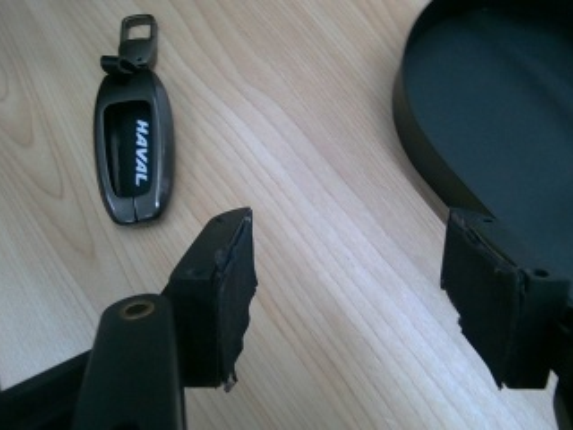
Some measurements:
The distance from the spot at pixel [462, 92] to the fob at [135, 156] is 0.191 meters.
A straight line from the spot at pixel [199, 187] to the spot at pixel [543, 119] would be 0.202 meters long.
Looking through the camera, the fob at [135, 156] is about 0.212 meters away.
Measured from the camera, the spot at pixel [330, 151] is 0.219 meters away.
